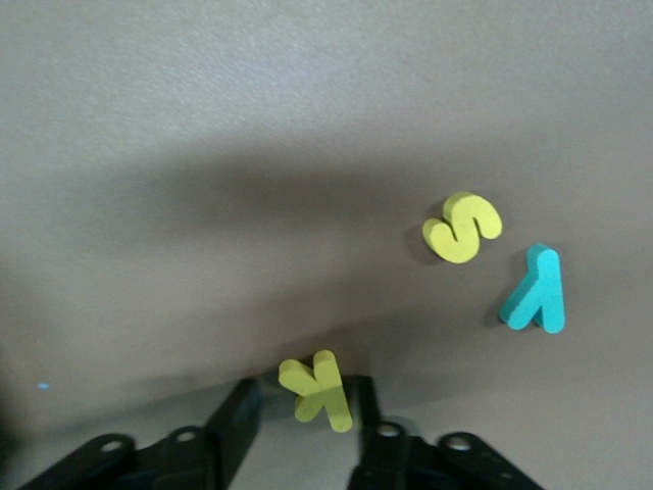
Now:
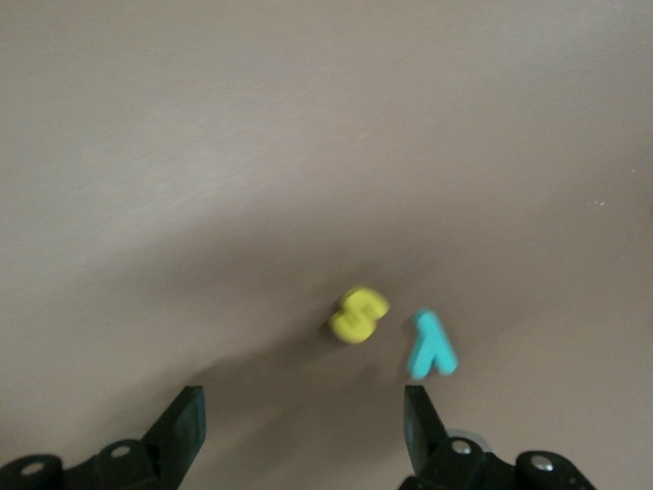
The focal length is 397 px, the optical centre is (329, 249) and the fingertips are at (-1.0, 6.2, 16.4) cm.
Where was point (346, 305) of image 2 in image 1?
[452, 210]
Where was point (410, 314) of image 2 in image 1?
[526, 245]
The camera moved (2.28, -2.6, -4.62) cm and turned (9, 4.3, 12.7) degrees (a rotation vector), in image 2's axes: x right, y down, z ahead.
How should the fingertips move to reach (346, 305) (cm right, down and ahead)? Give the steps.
Match in image 1: (452, 210)
Lens distortion: small
Corrected for the turn = (452, 210) rotated by (-9, -4.3, -12.7) degrees = (415, 250)
Disparity in x = 415 - 346 = 69 px
Pixels from centre = 415 - 329 = 86 px
Depth = (focal length * move right - pixels from centre * move ahead) / disparity = (397 * 2.28 - 86 * (-4.62)) / 69 = (905.16 - (-397.32)) / 69 = 1302.48 / 69 = 18.9 cm
Right of the camera = (x - centre x) * depth / focal length = (346 - 329) * 18.9 / 397 = 0.8 cm
Down from the camera = (y - centre y) * depth / focal length = (305 - 249) * 18.9 / 397 = 2.7 cm
Offset = (right, down, depth) - fingertips = (0.8, 2.7, 18.9) - (-1.0, 6.2, 16.4) = (1.8, -3.5, 2.5) cm
If I closed now, would that point be between the fingertips? no
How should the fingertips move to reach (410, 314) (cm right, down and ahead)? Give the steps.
Match in image 1: (526, 245)
Lens distortion: small
Corrected for the turn = (526, 245) rotated by (-9, -4.3, -12.7) degrees = (492, 267)
Disparity in x = 492 - 410 = 82 px
Pixels from centre = 492 - 329 = 163 px
Depth = (focal length * move right - pixels from centre * move ahead) / disparity = (397 * 2.28 - 163 * (-4.62)) / 82 = (905.16 - (-753.06)) / 82 = 1658.22 / 82 = 20.2 cm
Right of the camera = (x - centre x) * depth / focal length = (410 - 329) * 20.2 / 397 = 4.1 cm
Down from the camera = (y - centre y) * depth / focal length = (314 - 249) * 20.2 / 397 = 3.3 cm
Offset = (right, down, depth) - fingertips = (4.1, 3.3, 20.2) - (-1.0, 6.2, 16.4) = (5.1, -2.9, 3.8) cm
If I closed now, would that point be between the fingertips? no
